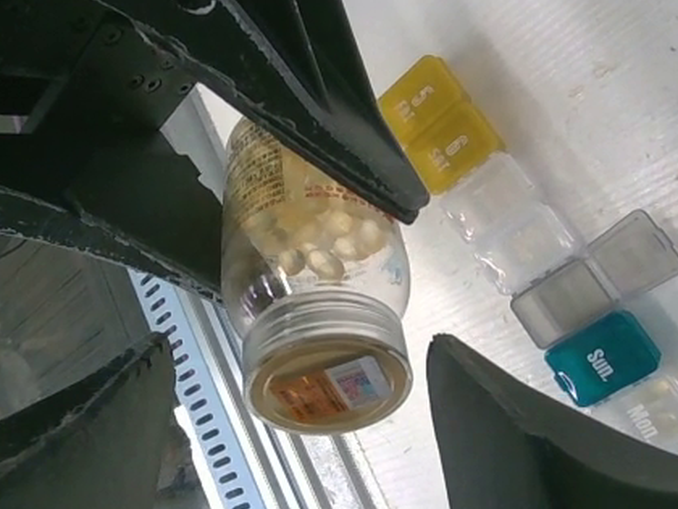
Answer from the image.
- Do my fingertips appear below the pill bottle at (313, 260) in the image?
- Yes.
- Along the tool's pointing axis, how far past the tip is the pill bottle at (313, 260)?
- 14 millimeters more.
